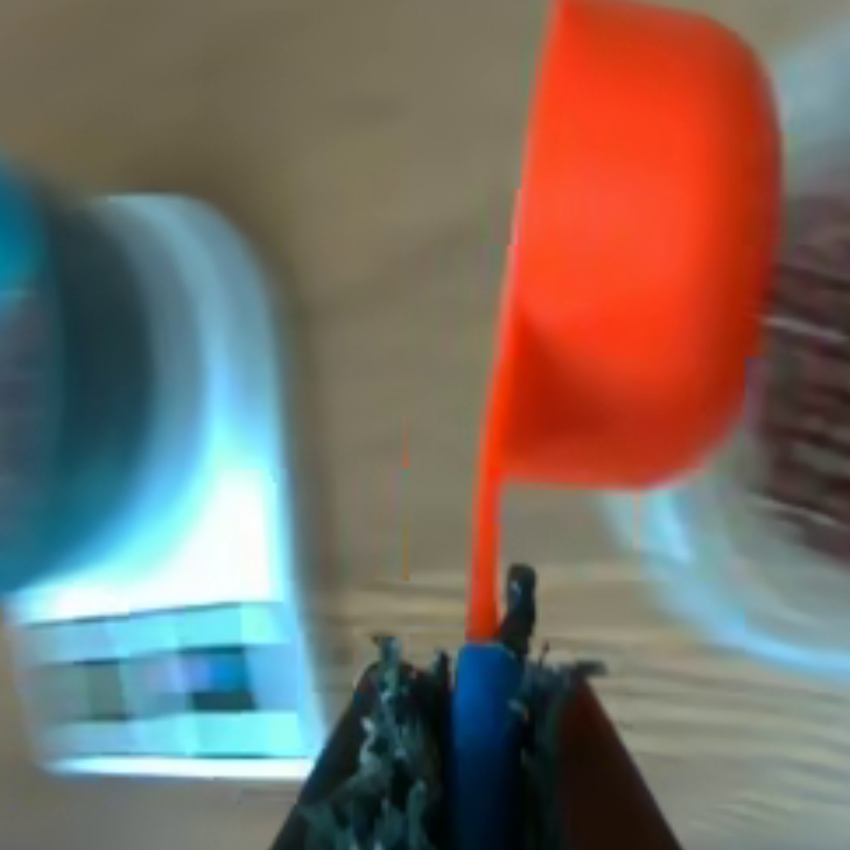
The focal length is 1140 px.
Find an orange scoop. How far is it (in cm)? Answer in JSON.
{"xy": [641, 243], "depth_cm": 12.1}
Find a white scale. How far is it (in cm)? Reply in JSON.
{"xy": [159, 641], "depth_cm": 42.2}
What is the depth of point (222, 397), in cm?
39.3
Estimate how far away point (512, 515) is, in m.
0.350
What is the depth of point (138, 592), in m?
0.428
